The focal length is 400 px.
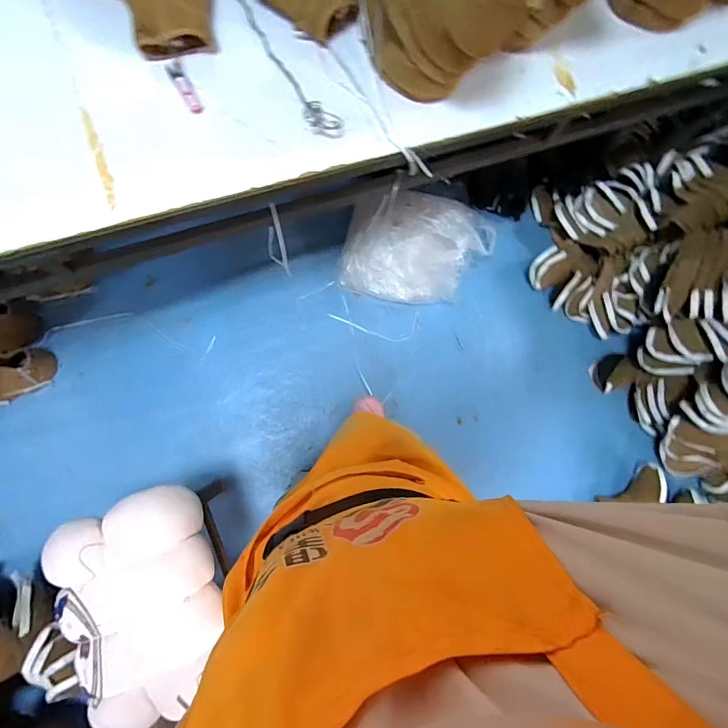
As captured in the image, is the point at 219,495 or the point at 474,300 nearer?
the point at 219,495

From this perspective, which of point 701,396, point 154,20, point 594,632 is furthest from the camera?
point 701,396

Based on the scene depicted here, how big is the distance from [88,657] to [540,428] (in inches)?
56.14

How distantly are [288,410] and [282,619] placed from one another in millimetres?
1157

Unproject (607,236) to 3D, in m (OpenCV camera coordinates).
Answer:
(0.870, -0.456, 1.432)

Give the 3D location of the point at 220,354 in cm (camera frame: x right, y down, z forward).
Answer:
(-50.0, -3.1, 139.4)

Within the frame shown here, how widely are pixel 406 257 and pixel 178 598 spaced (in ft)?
3.586

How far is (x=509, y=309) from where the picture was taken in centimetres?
149.4

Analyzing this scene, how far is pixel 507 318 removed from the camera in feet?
4.892

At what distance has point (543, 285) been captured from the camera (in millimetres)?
1489

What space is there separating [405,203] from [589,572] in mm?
1258

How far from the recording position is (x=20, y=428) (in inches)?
50.45

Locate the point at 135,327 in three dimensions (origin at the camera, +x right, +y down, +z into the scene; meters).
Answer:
(-0.796, -0.126, 1.397)

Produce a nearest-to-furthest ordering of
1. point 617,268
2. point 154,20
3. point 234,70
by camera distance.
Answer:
point 154,20
point 234,70
point 617,268

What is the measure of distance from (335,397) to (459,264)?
26.16 inches

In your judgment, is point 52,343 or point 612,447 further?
point 612,447

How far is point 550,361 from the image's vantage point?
58.52 inches

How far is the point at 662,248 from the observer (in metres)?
1.364

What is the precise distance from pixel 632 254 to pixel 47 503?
82.87 inches

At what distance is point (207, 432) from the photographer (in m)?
1.348

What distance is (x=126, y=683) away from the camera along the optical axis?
0.795 m

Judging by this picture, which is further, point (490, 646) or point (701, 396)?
point (701, 396)

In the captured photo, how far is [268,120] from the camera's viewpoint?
70.9cm
